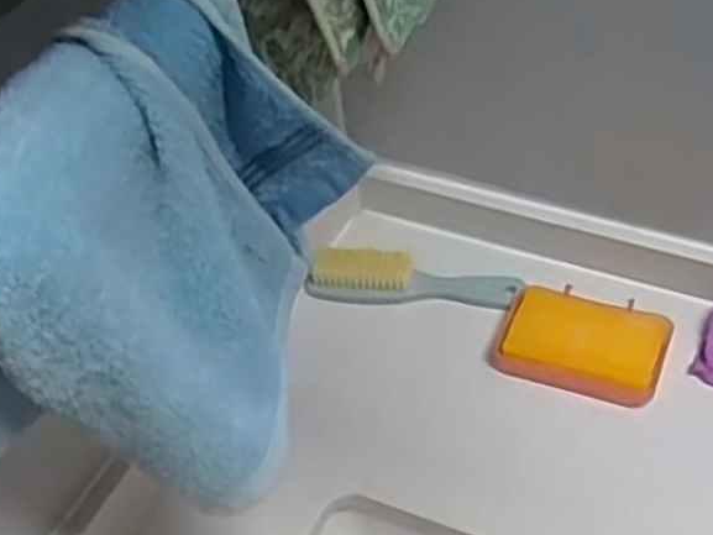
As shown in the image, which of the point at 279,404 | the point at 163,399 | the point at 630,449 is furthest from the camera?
the point at 630,449

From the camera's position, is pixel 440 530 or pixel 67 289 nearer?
pixel 67 289

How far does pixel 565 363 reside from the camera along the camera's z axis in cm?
64.8

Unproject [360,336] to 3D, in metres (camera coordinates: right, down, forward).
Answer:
(0.004, 0.051, 0.695)

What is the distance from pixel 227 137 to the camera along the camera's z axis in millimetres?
433

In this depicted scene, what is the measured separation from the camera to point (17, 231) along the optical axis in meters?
0.320

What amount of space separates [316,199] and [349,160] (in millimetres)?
30

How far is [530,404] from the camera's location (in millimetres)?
654

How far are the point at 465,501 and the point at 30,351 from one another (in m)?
0.341

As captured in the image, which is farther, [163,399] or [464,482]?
[464,482]

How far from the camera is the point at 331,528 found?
636mm

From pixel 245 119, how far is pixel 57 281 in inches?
4.92

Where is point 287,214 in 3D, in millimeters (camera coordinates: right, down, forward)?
(-31, -24, 455)

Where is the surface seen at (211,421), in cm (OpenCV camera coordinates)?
(-5.9, 6.4, 39.4)

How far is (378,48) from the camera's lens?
1.750 ft

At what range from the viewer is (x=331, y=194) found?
44.3 cm

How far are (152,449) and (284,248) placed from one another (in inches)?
4.51

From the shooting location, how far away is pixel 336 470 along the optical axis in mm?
618

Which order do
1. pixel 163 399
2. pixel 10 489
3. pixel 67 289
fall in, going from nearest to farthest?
pixel 67 289 < pixel 163 399 < pixel 10 489

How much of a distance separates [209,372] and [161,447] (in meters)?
0.036

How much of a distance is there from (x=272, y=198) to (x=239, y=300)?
0.065 m

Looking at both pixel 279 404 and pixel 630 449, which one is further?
pixel 630 449

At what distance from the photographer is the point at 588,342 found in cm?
64.5
